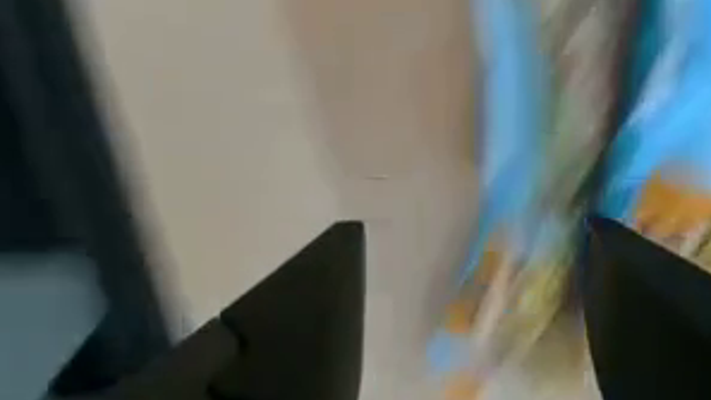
point 113,176 observed depth = 17.4 cm
measured depth of point 503,135 = 15.9 cm
3D dist point 626,331 to point 503,135 = 7.5 cm
more remote of point 453,379 and point 537,209 = Point 453,379
estimated depth of point 606,44 = 15.1 cm
point 626,331 distance from viewpoint = 8.9 cm
